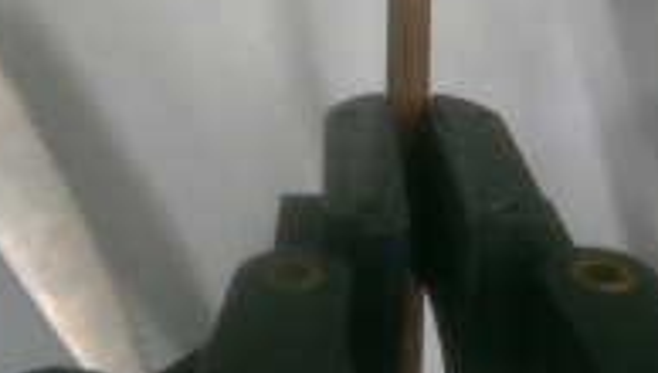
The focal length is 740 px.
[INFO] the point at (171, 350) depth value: 15.8 centimeters
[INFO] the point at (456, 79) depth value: 15.3 centimeters
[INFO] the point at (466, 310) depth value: 7.5 centimeters
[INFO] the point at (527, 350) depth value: 7.4 centimeters
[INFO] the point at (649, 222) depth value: 15.9 centimeters
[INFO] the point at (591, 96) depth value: 15.5 centimeters
